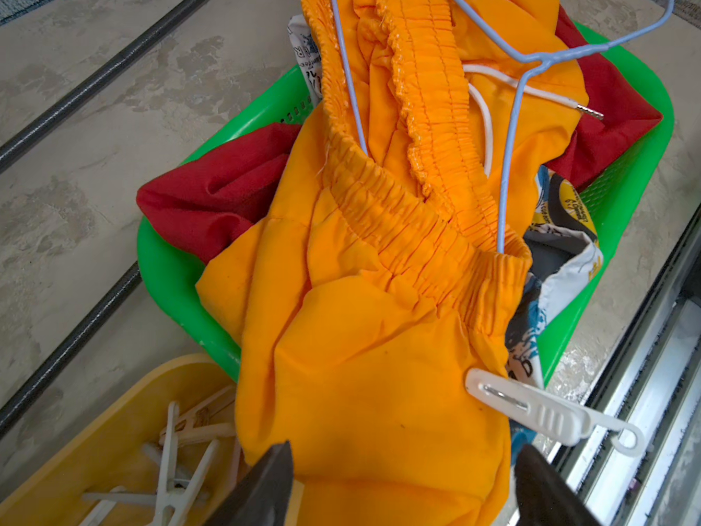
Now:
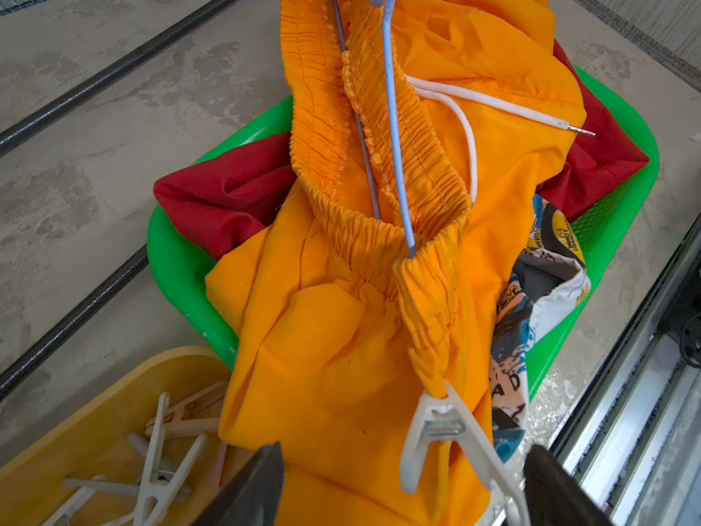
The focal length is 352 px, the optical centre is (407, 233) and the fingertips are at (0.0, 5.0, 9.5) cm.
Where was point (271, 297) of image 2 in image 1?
[278, 297]
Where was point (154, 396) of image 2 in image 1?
[164, 406]
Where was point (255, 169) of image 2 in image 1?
[240, 165]
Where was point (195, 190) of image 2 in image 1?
[179, 194]
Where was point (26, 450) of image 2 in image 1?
[40, 471]
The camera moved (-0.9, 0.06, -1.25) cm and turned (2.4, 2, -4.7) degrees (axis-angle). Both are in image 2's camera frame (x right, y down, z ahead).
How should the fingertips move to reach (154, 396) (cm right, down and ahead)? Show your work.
Same point in image 1: (164, 406)
Lens distortion: small
With the camera's turn undone = (164, 406) rotated by (-2.4, -2, 4.7) degrees = (125, 407)
Parallax in x = 125 − 154 = -29 px
Pixels from centre = 125 − 407 = -282 px
Depth = (focal length × move right − pixels from centre × move ahead) / parallax = (352 × (-0.9) − (-282) × (-1.25)) / (-29) = (-316.8 − 352.5) / (-29) = -669.3 / (-29) = 23.1 cm
Right of the camera ≈ -16.6 cm
Down from the camera ≈ 10.1 cm
Offset = (right, down, depth) − fingertips = (-16.6, 10.1, 23.1) − (0.0, 5.0, 9.5) = (-16.6, 5.1, 13.6) cm
Would the fingertips close on that exact spot? no
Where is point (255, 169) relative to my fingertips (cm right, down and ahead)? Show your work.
Same point in image 1: (240, 165)
Lens distortion: small
With the camera's turn undone = (240, 165) rotated by (-2.4, -2, 4.7) degrees = (232, 165)
Parallax in x = 232 − 255 = -23 px
Pixels from centre = 232 − 407 = -175 px
Depth = (focal length × move right − pixels from centre × move ahead) / parallax = (352 × (-0.9) − (-175) × (-1.25)) / (-23) = (-316.8 − 218.75) / (-23) = -535.55 / (-23) = 23.3 cm
Right of the camera ≈ -10.0 cm
Down from the camera ≈ -4.0 cm
Offset = (right, down, depth) − fingertips = (-10.0, -4.0, 23.3) − (0.0, 5.0, 9.5) = (-10.0, -9.0, 13.8) cm
Would the fingertips close on that exact spot? no
